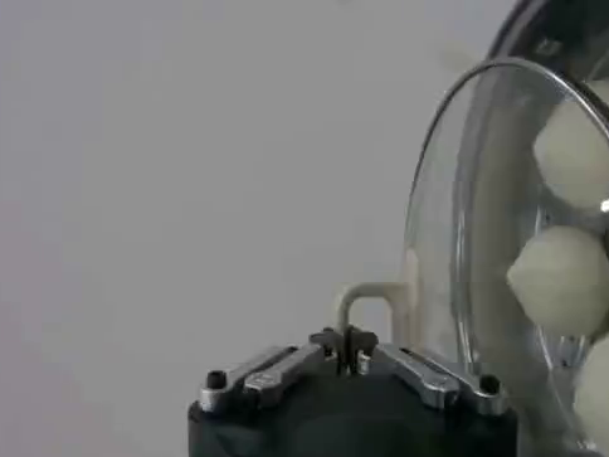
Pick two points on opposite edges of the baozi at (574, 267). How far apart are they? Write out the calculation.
Real span ~ 6.8 cm
Edge pixels: (536, 325), (595, 237)
Span in pixels = sqrt((595 - 536)**2 + (325 - 237)**2) = 106 px
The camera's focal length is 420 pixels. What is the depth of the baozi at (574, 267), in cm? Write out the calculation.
Distance from the camera = focal length * real span / span in pixels = 420 * 6.8 / 106 = 26.9 cm
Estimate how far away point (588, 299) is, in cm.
24.5
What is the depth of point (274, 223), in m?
0.528
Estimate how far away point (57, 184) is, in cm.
53.8
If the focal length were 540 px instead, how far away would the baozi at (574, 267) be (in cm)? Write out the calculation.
Distance from the camera = focal length * real span / span in pixels = 540 * 6.8 / 106 = 34.6 cm
